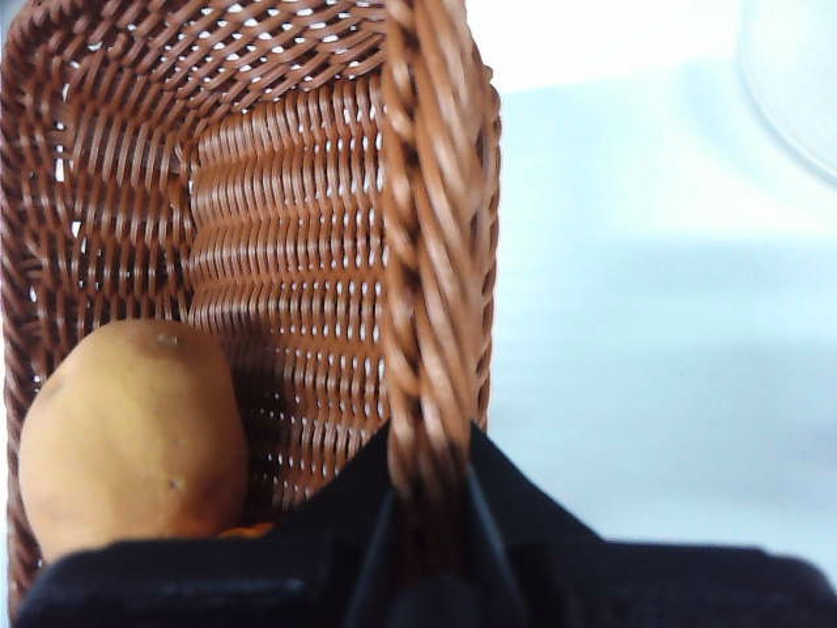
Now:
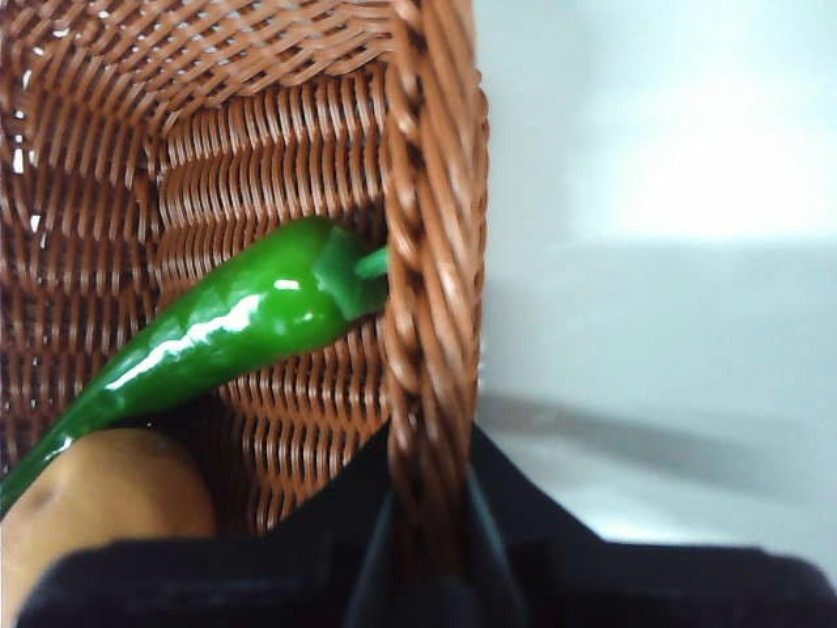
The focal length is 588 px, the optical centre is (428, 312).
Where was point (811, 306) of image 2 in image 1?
[508, 396]
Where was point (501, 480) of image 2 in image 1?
on the gripper
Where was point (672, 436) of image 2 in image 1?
hidden
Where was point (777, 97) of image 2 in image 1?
[499, 303]
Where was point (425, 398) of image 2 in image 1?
moved
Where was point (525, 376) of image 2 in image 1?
hidden
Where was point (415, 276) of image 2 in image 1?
moved
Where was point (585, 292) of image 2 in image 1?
hidden
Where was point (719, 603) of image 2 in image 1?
on the gripper
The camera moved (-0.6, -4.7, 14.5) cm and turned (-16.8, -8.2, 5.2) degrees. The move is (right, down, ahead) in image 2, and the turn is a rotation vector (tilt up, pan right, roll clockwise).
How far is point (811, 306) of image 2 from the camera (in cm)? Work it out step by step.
Match in image 1: (508, 396)
Lens distortion: small
With the camera's turn undone = (508, 396) rotated by (16.8, 8.2, -5.2) degrees = (597, 210)
Shift in x = 597 − 811 = -214 px
Pixels from centre = 597 − 428 = 169 px
Depth = (focal length × move right − pixels from centre × move ahead) / shift = (588 × (-0.6) − 169 × 14.5) / (-214) = (-352.8 − 2450.5) / (-214) = -2803.3 / (-214) = 13.1 cm
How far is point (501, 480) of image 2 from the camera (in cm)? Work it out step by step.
Match in image 1: it moves with the camera, so can't triangulate
Estimated depth ≈ 9.7 cm
